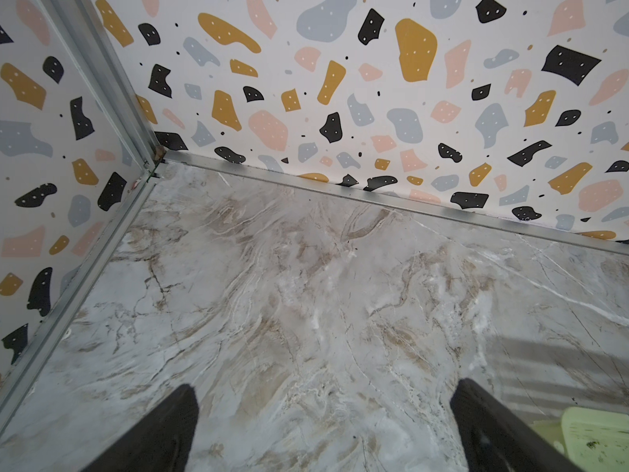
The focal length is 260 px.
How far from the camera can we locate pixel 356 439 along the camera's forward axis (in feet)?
0.83

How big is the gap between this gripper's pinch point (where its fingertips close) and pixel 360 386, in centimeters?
21.6

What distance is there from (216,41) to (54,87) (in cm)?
18.4

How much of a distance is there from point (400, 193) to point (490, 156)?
0.13m

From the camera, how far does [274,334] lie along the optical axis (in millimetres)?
301

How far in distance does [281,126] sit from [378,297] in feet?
0.85

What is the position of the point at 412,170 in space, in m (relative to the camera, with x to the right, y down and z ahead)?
(0.151, -0.093, 0.404)

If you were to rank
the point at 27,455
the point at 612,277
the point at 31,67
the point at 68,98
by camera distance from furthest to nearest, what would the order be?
1. the point at 612,277
2. the point at 68,98
3. the point at 31,67
4. the point at 27,455

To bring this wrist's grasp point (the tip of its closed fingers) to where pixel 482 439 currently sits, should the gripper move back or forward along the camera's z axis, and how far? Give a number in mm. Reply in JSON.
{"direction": "back", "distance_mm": 17}

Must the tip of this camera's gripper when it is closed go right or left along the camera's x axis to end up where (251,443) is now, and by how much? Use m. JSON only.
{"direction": "left", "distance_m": 0.063}

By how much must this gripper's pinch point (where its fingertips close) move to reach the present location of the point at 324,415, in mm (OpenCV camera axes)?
(8, 117, 171)

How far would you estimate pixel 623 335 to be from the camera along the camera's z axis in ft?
1.08

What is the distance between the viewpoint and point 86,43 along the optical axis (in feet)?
1.03

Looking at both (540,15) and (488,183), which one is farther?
(488,183)

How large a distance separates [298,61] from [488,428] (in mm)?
346

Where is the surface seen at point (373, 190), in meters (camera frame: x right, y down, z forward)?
(0.101, -0.070, 0.449)

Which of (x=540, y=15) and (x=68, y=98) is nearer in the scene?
(x=540, y=15)

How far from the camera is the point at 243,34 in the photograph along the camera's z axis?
30.2 centimetres

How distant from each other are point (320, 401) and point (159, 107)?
422 millimetres

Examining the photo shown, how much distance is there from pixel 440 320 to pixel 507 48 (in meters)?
0.28

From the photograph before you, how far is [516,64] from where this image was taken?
0.28 m

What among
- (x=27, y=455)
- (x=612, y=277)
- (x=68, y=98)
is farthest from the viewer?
(x=612, y=277)

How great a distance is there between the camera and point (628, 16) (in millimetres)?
235

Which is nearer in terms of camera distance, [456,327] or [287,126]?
[456,327]

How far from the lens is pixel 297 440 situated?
0.25 metres

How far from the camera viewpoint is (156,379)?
27.0 centimetres

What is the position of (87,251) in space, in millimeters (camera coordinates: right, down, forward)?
(-317, 20, 383)
